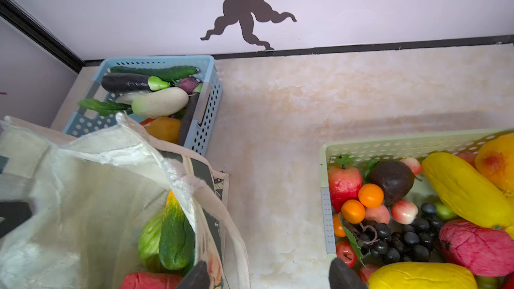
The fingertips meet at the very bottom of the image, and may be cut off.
Ignoring left-right and up-down, how far ahead of the fingers along the tool axis is the red toy fruit at pixel (x=344, y=178), in meters?
Something like 0.193 m.
Right or left: which way to slide the gripper toward the red toy fruit at pixel (x=344, y=178)?
That's right.
Ignoring left-right and up-down, how far ahead of the fingers along the tool axis is the wrinkled yellow fruit at pixel (x=413, y=288), in meters?
About 0.068 m.
For alignment with the wrinkled yellow fruit at pixel (x=413, y=288), how should the TCP move across and up or down in its own frame, in meters?
Slide 0.162 m right and 0.128 m down.
